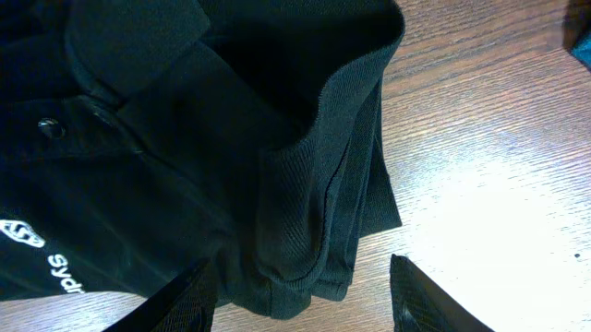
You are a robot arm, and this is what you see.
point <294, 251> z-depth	117 millimetres
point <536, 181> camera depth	197 millimetres
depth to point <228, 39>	161 millimetres
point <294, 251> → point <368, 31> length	113 millimetres
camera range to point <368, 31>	151 millimetres
